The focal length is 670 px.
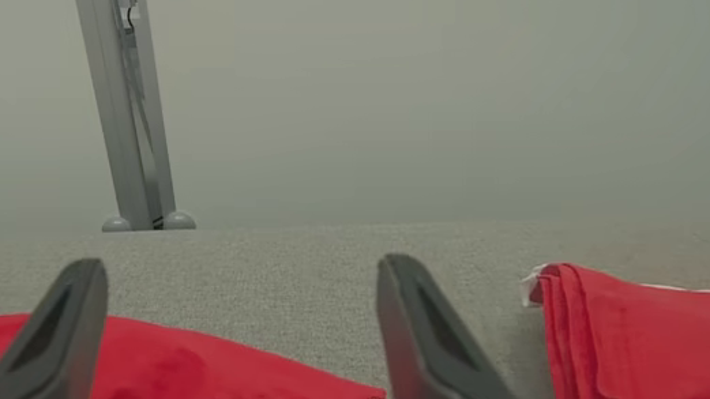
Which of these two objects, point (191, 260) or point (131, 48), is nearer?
point (191, 260)

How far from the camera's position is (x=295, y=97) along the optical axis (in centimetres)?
74.1

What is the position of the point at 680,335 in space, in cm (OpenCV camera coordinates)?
(13.1, 5.6, 30.1)

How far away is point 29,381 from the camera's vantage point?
0.07 m

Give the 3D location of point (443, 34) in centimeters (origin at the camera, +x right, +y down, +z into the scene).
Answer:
(8.5, -16.7, 71.6)

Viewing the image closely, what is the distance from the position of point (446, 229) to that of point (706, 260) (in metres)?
0.16

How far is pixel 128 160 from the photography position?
0.77 metres

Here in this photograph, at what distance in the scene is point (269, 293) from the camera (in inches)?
16.01

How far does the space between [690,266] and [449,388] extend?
0.42 m

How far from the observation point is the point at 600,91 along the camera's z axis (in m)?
0.74

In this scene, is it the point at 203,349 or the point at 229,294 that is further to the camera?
the point at 229,294

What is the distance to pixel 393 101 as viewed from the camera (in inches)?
29.38

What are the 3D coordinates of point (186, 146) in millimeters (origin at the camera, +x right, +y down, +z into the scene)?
(-198, -63, 765)

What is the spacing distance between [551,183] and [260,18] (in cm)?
36.5

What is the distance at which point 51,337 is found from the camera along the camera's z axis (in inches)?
3.35

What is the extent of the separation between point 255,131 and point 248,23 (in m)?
0.12

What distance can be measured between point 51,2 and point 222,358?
55.6cm

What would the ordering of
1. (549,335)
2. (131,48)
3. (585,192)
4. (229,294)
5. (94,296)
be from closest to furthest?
(94,296) → (549,335) → (229,294) → (131,48) → (585,192)

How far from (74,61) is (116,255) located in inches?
13.44

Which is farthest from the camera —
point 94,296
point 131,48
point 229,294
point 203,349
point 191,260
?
point 131,48

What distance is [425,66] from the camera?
28.71 inches

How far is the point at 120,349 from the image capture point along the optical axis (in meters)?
0.27

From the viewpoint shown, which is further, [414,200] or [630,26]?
[414,200]
